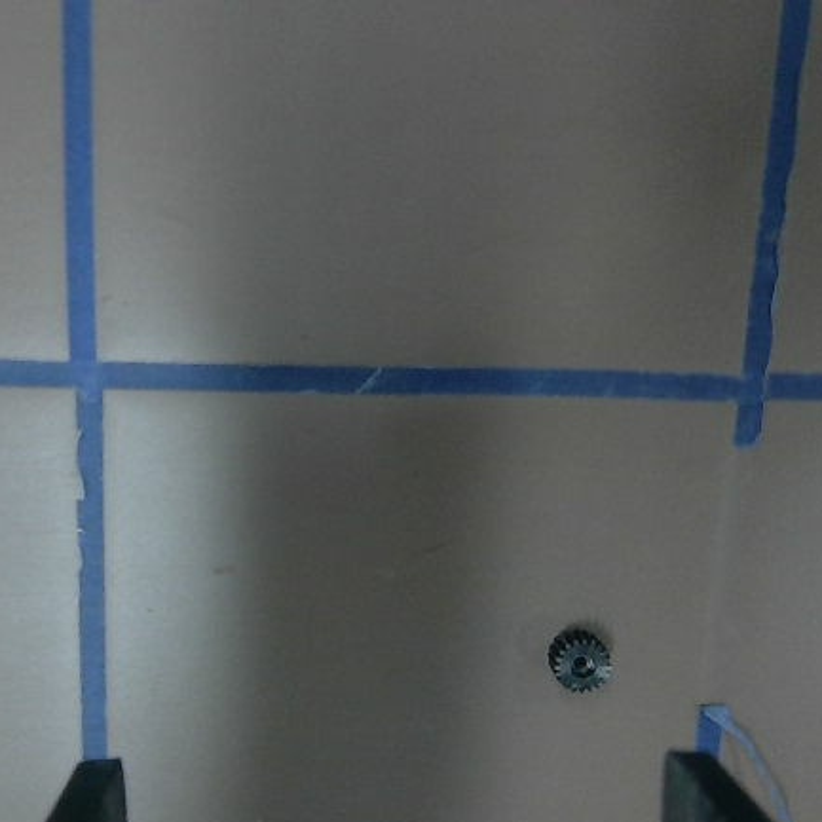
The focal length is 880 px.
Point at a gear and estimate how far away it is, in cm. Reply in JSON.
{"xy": [578, 655], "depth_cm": 33.6}
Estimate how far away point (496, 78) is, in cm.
30.2
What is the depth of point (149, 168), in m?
0.310
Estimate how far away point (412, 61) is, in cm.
30.2
